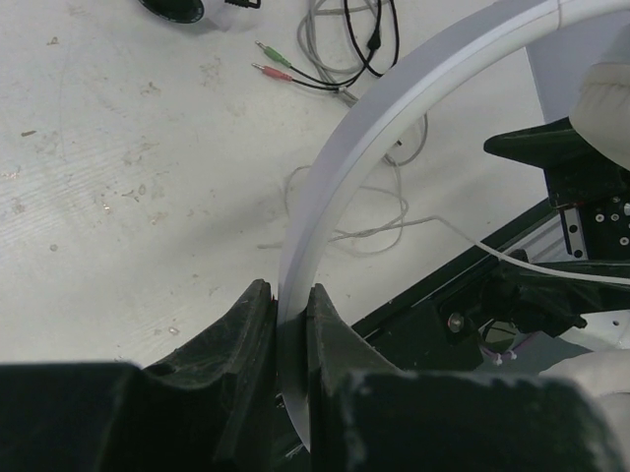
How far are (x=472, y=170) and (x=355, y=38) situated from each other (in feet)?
0.85

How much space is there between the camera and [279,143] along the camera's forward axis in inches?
20.04

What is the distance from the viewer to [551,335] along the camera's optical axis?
1.779 feet

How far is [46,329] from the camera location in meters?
0.40

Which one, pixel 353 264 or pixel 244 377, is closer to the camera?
pixel 244 377

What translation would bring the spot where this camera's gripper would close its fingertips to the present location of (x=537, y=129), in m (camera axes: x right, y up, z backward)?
(0.164, 0.093, -0.151)

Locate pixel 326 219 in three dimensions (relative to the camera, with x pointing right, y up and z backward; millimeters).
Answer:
(3, 4, -105)

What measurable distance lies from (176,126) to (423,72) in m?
0.41

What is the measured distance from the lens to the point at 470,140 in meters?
0.65

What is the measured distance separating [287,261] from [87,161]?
1.258 feet

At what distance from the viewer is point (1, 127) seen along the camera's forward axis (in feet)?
1.26

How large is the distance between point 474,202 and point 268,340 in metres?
0.60

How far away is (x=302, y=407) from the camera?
12.3 cm

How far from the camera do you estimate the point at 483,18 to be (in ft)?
0.31

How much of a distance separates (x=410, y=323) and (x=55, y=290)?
0.44 meters

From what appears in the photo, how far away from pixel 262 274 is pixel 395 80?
0.42 m

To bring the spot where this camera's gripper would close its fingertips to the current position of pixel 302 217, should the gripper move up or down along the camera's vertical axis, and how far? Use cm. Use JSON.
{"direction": "up", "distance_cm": 2.3}

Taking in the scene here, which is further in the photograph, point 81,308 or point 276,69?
point 276,69

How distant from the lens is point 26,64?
0.39 meters

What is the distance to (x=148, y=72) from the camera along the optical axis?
1.448 ft

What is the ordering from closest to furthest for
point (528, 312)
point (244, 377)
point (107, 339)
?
point (244, 377)
point (107, 339)
point (528, 312)

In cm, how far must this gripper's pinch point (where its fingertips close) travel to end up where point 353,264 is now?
41.4

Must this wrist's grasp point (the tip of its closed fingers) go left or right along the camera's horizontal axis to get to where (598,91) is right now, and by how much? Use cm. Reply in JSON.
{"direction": "right", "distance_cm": 8.1}

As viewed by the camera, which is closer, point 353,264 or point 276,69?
point 276,69

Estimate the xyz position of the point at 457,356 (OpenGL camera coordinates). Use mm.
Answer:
(212, -181, -638)

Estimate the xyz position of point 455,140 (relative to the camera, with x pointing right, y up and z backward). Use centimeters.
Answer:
(20.7, 14.2, -63.5)

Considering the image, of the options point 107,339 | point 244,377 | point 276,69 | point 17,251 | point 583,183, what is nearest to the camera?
point 244,377
